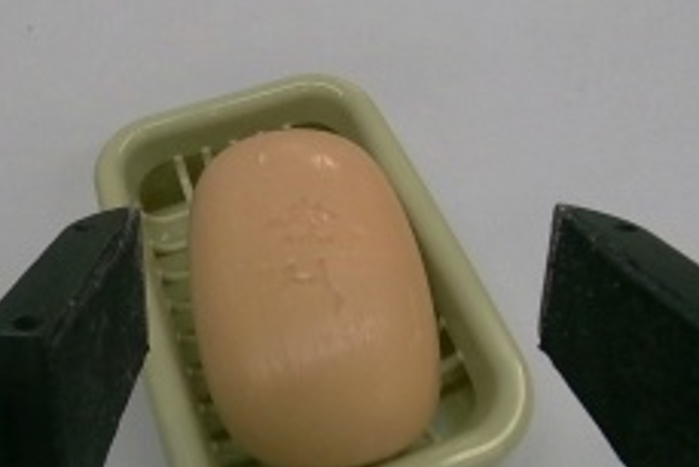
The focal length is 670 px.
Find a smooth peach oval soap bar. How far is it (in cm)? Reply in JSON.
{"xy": [312, 297], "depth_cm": 14.9}
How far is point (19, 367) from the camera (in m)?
0.067
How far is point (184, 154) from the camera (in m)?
0.198
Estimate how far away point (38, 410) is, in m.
0.068
